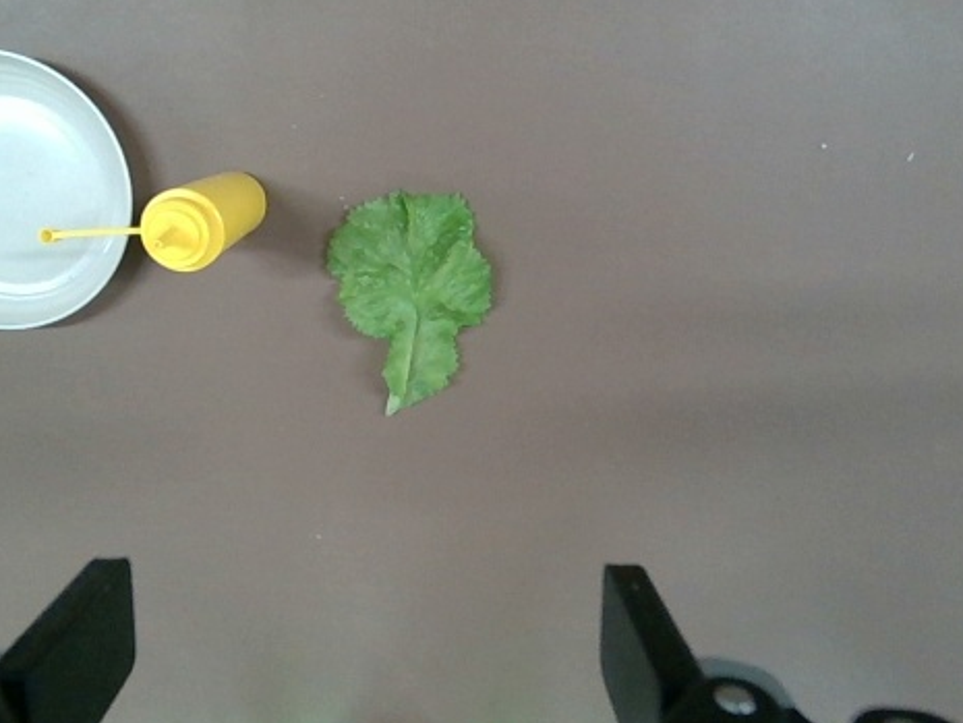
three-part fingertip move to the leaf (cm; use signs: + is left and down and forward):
(0, -2, 42)
